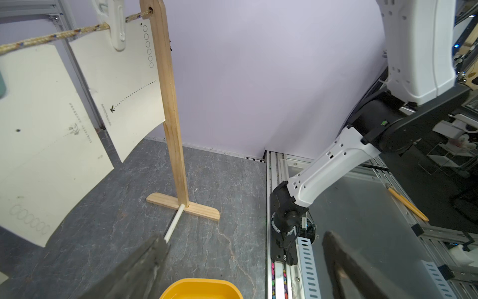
> Does the yellow tray near 188,288 lie left or right of the jaws?
Easy: left.
> Homework: in the wrist camera image, how far above or below the gripper axis is the yellow tray near 188,288?
Estimate: 11.8 in down.
> Please tell me the depth of the yellow tray near 188,288 as seen from the camera.
Depth: 13.2 in.
